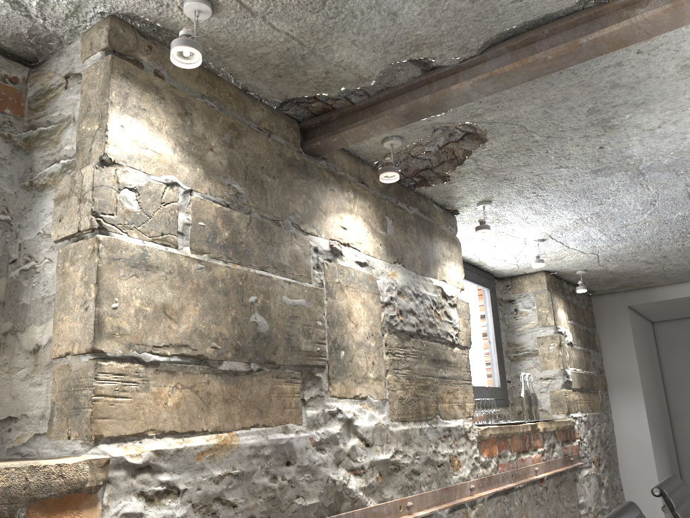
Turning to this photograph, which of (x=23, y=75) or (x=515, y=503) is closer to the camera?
(x=23, y=75)

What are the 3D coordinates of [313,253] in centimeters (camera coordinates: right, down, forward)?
(-11, -2, 204)

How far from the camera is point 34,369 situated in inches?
55.3

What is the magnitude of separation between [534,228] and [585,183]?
67 centimetres

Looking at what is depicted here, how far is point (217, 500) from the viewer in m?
1.48

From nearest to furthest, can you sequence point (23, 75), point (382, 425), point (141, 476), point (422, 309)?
point (141, 476)
point (23, 75)
point (382, 425)
point (422, 309)

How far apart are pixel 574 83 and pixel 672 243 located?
2.43 metres

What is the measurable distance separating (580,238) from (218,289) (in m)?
2.75

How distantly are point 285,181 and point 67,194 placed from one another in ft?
2.39

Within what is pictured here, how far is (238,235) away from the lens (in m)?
1.74

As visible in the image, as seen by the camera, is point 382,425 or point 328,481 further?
point 382,425

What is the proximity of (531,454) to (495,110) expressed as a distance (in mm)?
2126

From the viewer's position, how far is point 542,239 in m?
3.66

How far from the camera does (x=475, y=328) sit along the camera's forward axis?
409 centimetres

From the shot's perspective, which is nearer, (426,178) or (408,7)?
(408,7)

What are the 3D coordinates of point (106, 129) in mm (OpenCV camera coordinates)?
(-570, -309, 1429)

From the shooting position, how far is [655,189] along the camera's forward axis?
9.60 feet

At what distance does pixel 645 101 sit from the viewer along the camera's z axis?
2.09 metres

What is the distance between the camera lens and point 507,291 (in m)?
4.60

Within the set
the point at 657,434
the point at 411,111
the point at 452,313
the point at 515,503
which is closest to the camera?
the point at 411,111

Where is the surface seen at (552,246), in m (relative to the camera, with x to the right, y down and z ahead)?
(1.33, -0.08, 3.84)

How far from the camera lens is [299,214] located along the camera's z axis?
2003mm

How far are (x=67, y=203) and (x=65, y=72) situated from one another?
423mm
